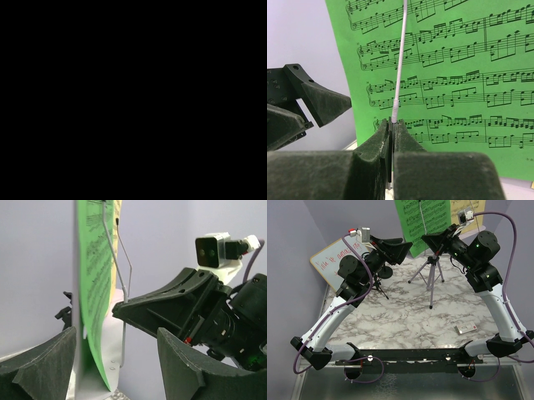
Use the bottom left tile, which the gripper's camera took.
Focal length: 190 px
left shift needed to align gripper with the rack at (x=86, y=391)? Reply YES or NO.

YES.

